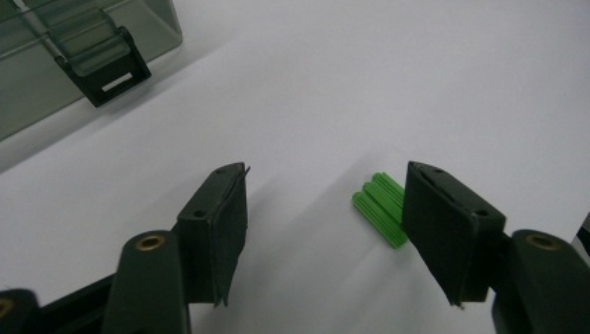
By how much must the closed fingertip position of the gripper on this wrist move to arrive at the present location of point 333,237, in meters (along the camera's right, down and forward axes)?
(0.005, 0.019, 0.000)

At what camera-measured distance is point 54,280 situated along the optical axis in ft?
0.328

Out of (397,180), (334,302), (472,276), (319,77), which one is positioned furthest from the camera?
(319,77)

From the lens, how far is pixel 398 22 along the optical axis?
0.168 metres

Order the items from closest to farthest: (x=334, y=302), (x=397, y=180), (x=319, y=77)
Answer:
(x=334, y=302) < (x=397, y=180) < (x=319, y=77)

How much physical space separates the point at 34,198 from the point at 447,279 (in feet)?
0.459

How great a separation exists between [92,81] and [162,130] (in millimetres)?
30

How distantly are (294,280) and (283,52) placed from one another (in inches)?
4.25

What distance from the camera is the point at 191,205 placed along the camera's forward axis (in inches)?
2.88

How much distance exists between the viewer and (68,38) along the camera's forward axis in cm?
10.3

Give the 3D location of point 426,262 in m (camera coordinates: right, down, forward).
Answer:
(0.036, 0.026, 0.083)

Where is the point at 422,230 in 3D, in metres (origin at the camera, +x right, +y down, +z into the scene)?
(0.035, 0.018, 0.084)

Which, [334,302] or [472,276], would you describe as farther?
[334,302]

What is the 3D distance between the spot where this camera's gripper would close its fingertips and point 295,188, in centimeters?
1.2

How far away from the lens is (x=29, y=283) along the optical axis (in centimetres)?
9.9

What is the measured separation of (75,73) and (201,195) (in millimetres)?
76

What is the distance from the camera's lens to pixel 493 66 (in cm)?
16.0

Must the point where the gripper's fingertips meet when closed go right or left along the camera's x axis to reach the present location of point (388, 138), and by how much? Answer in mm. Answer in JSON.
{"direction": "right", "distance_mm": 32}

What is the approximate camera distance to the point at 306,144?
5.11 inches

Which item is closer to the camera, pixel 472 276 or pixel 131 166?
pixel 472 276

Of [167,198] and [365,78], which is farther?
[365,78]

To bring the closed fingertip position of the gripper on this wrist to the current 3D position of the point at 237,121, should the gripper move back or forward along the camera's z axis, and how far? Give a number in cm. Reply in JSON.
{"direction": "forward", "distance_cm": 1.8}

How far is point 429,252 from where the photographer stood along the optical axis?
8.1cm

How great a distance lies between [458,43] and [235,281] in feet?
0.542

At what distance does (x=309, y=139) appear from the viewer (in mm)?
131

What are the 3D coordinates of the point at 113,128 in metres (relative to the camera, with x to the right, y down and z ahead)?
(-0.076, -0.016, 0.126)

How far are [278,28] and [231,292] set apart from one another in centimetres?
12.9
